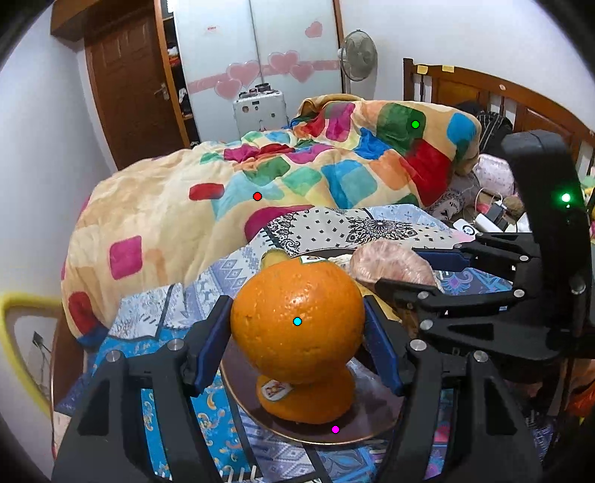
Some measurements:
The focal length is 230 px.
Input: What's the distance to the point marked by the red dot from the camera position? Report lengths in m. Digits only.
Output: 0.408
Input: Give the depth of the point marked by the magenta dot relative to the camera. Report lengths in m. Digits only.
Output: 0.119
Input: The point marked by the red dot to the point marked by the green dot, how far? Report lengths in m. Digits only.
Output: 0.460
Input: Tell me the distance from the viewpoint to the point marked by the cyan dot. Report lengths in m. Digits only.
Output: 0.085
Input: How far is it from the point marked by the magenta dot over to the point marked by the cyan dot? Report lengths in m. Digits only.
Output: 0.109
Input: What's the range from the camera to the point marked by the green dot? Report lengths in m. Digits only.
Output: 0.496
